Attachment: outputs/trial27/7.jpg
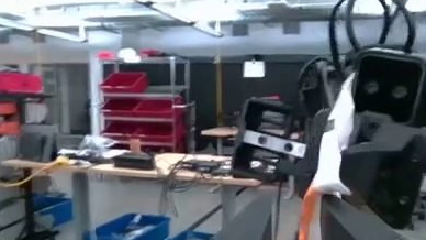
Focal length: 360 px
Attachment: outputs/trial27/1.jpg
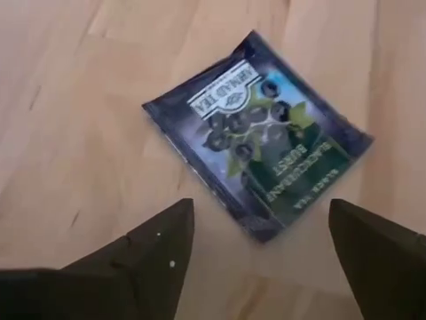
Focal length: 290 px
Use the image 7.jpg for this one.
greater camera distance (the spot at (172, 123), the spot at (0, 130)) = The spot at (172, 123).
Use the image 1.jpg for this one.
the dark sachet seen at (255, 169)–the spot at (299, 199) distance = 0.02 meters.
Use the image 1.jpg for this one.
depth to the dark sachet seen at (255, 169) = 0.12 meters.
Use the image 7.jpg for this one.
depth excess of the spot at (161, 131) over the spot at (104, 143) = 2.08 meters.
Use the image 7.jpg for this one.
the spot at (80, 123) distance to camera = 5.41 meters.
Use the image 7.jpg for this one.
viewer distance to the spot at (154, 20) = 5.46 meters.
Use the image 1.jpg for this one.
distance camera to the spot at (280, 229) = 0.11 meters.
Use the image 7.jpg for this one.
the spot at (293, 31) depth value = 4.94 meters.
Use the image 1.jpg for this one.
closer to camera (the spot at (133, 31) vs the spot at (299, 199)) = The spot at (299, 199).
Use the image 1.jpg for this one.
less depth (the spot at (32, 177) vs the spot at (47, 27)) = The spot at (32, 177).
